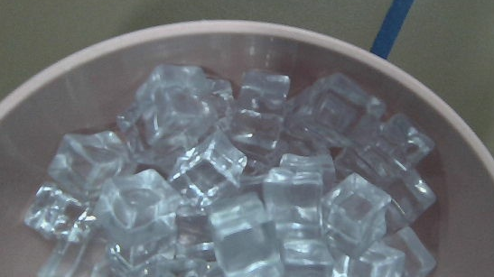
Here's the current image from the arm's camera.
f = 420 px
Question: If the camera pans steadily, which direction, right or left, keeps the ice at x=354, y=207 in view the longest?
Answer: right

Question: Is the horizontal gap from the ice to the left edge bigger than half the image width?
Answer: yes

